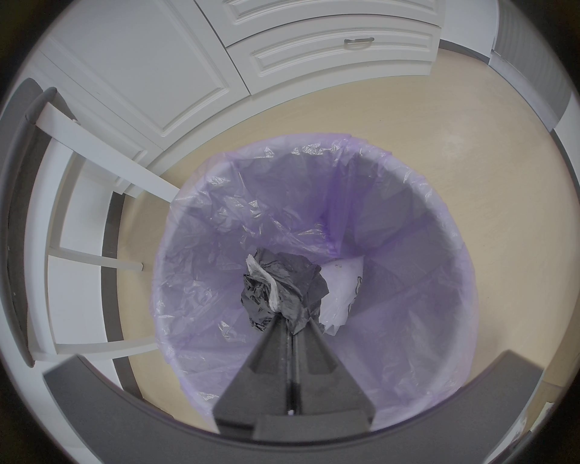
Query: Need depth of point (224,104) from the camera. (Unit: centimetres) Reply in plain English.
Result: It's roughly 41.5 cm from the lens.
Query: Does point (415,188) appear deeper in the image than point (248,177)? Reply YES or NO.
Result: NO
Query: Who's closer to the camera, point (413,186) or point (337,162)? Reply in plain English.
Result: Point (413,186).
